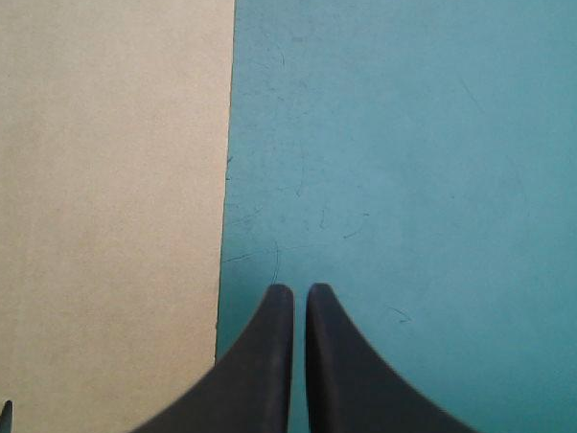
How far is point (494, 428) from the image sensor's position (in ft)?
0.910

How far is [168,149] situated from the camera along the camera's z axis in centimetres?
27.2

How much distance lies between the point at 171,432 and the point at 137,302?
0.689 ft

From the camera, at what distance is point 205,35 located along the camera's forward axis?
0.929 ft

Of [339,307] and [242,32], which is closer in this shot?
[339,307]

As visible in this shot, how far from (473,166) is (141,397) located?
0.233 m

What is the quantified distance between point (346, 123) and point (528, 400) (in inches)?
7.65

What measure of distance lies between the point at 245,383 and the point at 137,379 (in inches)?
7.98

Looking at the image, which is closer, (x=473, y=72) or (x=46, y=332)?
(x=46, y=332)

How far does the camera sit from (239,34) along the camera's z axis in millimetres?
286

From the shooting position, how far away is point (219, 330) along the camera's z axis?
26.5 centimetres

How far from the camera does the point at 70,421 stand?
0.251m

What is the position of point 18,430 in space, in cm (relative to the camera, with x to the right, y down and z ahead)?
(-13.6, 10.8, 24.7)

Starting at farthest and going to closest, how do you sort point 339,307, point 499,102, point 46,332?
point 499,102 → point 46,332 → point 339,307

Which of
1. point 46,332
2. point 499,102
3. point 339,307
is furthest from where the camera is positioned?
point 499,102

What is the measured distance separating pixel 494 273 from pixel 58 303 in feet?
0.812

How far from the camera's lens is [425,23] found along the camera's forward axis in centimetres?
30.2

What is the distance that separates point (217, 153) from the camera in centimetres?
27.6

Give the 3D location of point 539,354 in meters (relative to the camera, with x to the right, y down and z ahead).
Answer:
(0.148, 0.082, 0.285)

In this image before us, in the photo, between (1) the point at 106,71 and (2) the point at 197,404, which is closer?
(2) the point at 197,404

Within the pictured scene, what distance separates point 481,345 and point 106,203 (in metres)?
0.230

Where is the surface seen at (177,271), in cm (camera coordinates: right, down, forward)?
(-6.1, 3.0, 26.5)

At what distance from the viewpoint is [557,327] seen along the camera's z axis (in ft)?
0.948
